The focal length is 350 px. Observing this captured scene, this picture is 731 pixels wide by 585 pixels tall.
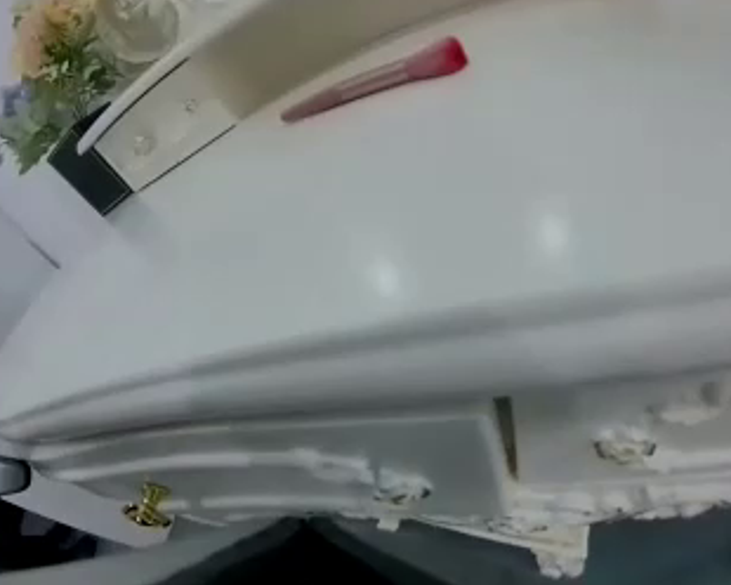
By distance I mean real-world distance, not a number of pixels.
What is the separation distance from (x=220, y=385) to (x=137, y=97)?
0.351m

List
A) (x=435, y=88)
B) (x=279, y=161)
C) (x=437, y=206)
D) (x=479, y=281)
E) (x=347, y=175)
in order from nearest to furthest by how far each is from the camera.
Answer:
1. (x=479, y=281)
2. (x=437, y=206)
3. (x=347, y=175)
4. (x=435, y=88)
5. (x=279, y=161)

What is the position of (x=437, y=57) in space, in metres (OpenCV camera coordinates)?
(0.036, -0.109, 0.156)

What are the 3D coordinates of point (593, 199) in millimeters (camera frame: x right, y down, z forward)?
(53, -22, 78)

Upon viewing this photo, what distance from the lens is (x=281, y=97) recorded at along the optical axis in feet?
1.061

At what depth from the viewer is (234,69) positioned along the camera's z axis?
0.307 metres

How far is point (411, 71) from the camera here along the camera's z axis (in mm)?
165

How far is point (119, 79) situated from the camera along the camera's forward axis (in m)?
0.339

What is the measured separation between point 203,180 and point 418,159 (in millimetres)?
188

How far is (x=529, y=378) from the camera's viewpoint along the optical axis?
0.229 feet

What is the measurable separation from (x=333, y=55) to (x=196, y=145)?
0.164 meters

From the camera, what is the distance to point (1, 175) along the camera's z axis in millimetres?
538

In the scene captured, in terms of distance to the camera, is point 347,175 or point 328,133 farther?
point 328,133

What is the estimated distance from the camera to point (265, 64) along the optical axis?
1.020ft

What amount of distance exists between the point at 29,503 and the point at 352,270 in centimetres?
111.3

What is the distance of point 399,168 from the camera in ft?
0.389

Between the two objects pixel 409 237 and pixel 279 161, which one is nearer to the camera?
pixel 409 237

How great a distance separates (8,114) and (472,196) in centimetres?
67.0

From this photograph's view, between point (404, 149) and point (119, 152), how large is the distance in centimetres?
38.1

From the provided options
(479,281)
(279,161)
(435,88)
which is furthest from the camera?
(279,161)

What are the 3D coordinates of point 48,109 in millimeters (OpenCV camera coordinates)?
(-462, -300, 393)

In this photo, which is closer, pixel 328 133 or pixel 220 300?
pixel 220 300

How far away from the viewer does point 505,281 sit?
0.072 metres
